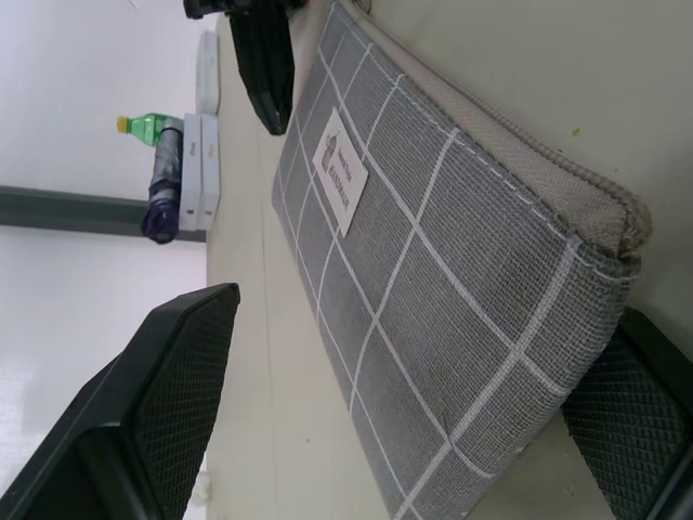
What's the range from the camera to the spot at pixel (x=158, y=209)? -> approximately 62.1 centimeters
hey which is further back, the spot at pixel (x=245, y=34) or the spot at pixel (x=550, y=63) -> the spot at pixel (x=245, y=34)
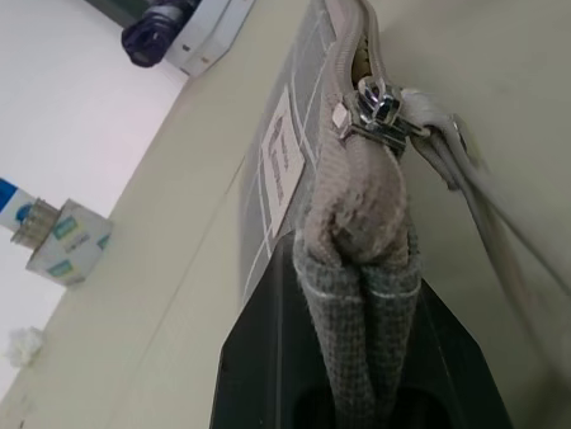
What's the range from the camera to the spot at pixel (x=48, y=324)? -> approximately 59.6 centimeters
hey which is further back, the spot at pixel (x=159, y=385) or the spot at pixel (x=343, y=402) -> the spot at pixel (x=159, y=385)
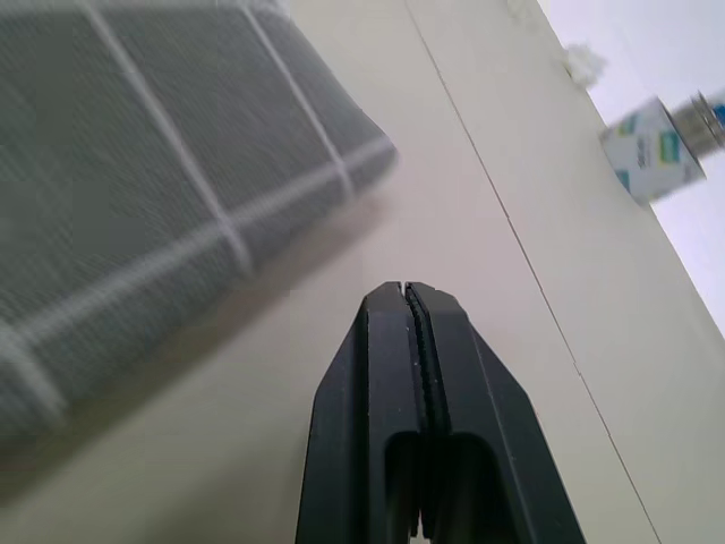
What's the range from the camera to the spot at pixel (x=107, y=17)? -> approximately 8.4 centimeters
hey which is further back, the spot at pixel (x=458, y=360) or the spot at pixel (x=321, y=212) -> the spot at pixel (x=321, y=212)
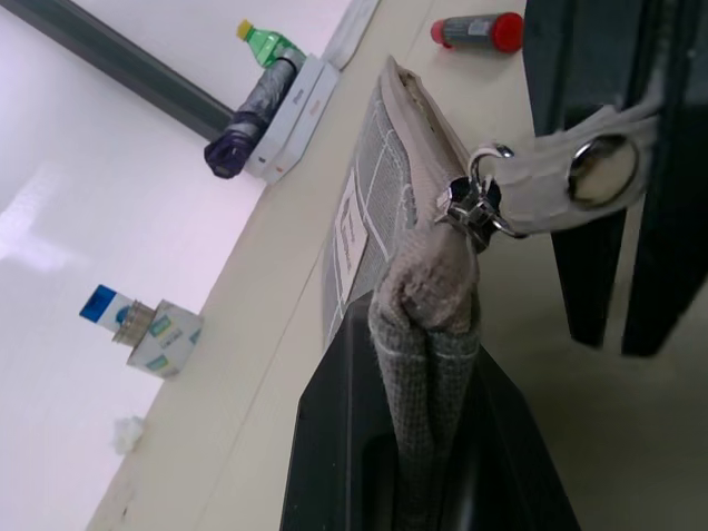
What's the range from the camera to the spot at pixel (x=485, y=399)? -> approximately 6.5 centimeters
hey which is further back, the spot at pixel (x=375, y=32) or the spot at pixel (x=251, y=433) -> the spot at pixel (x=375, y=32)
